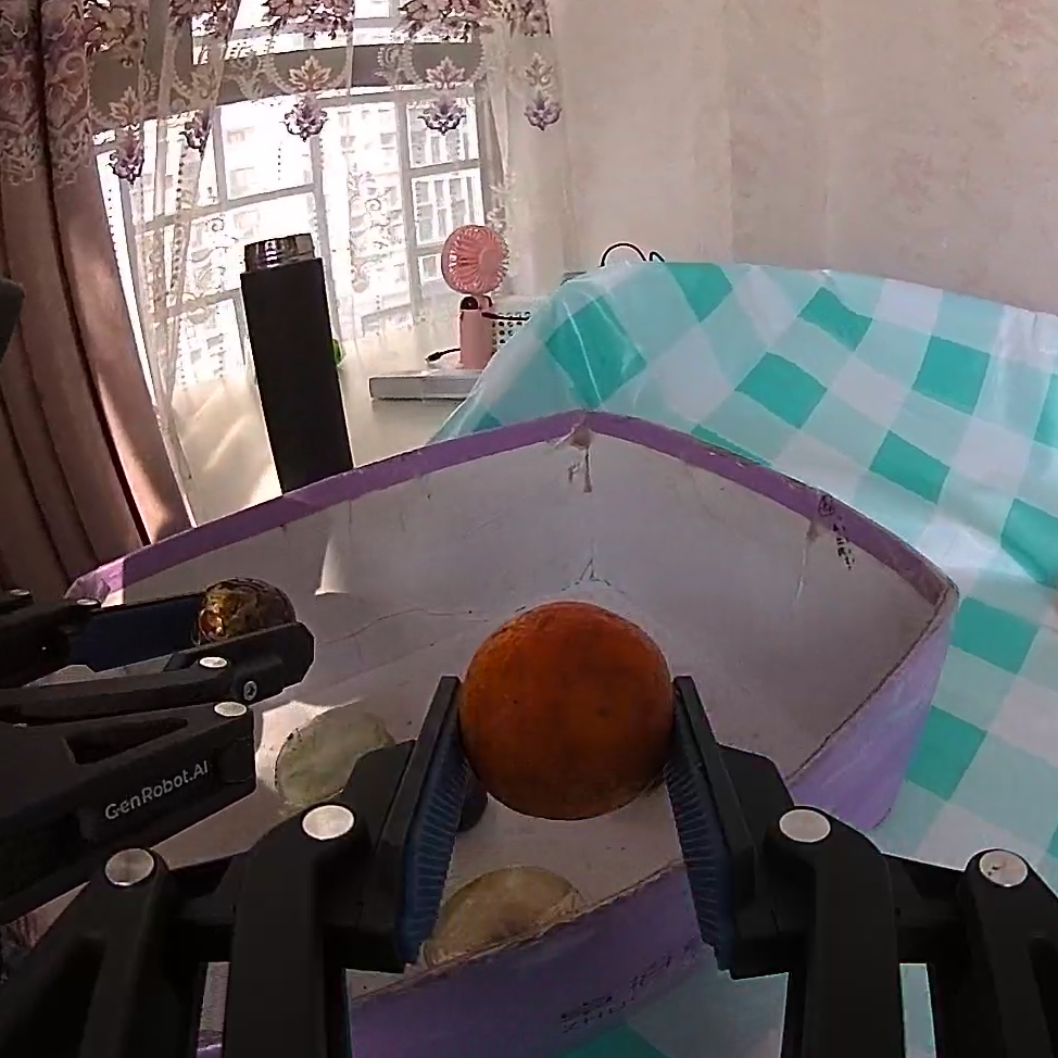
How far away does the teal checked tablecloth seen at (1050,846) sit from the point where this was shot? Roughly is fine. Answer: Looks like 221 mm.
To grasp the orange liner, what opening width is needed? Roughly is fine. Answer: This image doesn't seem to have an orange liner in it.
